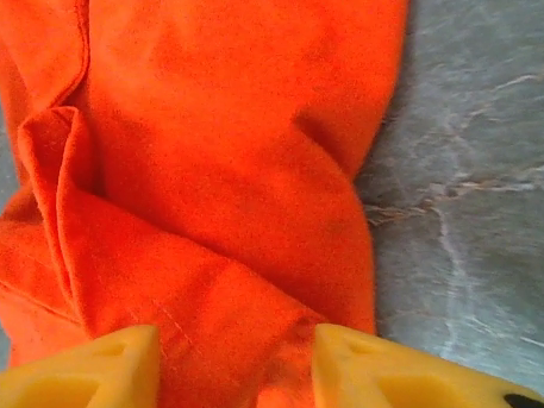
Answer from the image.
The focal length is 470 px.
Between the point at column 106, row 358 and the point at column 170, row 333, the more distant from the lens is the point at column 170, row 333.
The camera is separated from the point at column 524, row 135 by 10.0 cm.
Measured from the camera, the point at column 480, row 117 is 10.4 cm away.
